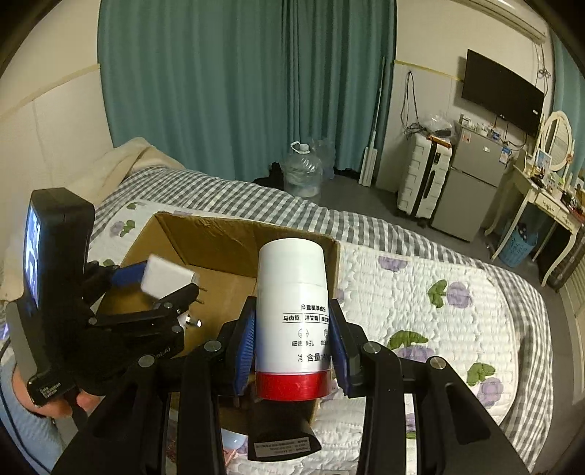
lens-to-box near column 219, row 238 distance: 25.4 centimetres
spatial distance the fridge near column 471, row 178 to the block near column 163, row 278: 167.3 centimetres
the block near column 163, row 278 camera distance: 18.8 centimetres
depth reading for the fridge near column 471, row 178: 110.5 centimetres
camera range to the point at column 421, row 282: 28.5 centimetres
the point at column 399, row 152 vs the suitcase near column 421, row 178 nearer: the suitcase near column 421, row 178
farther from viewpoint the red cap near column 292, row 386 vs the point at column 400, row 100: the point at column 400, row 100
